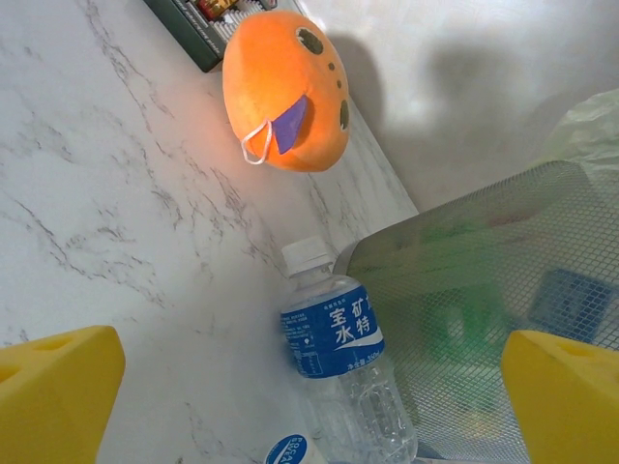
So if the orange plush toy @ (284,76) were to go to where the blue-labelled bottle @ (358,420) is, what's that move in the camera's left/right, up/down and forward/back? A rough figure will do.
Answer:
5 centimeters right; 22 centimeters down; 0 centimeters forward
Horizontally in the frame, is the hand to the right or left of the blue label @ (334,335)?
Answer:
Left
